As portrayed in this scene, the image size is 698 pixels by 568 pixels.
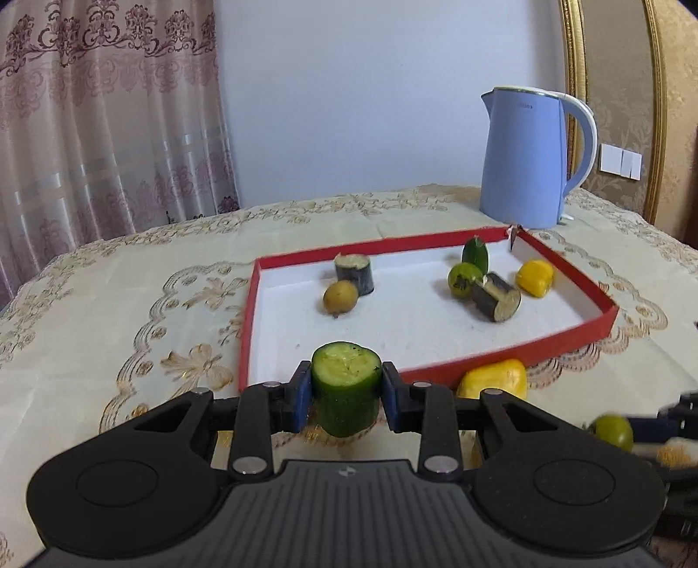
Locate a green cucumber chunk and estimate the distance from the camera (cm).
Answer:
[346, 383], 13.2 cm

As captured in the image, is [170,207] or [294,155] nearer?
[170,207]

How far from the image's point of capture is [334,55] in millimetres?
946

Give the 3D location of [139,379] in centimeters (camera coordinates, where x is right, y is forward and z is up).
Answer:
(-17.8, 23.3, -7.6)

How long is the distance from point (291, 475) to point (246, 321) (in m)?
0.198

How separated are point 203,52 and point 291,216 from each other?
1.019 meters

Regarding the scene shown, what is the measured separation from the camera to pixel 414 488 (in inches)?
2.11

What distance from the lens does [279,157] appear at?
118.5 cm

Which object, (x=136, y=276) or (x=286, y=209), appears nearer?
(x=136, y=276)

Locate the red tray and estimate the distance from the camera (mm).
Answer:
(566, 337), 208 mm

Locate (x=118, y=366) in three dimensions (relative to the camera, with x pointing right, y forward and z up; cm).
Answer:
(-21.3, 24.4, -7.1)

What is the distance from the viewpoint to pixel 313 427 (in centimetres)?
19.7

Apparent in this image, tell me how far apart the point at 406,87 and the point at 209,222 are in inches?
33.47

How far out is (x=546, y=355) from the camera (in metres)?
0.215

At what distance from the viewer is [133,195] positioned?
31.57 inches

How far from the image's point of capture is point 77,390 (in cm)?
21.3

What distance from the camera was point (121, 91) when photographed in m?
0.642

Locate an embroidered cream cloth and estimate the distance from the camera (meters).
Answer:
(109, 306), 0.334 meters

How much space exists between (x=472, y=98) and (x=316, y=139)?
0.590 meters

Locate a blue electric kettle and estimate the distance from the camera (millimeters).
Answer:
[529, 160], 426 millimeters

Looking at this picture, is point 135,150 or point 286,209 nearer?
point 286,209
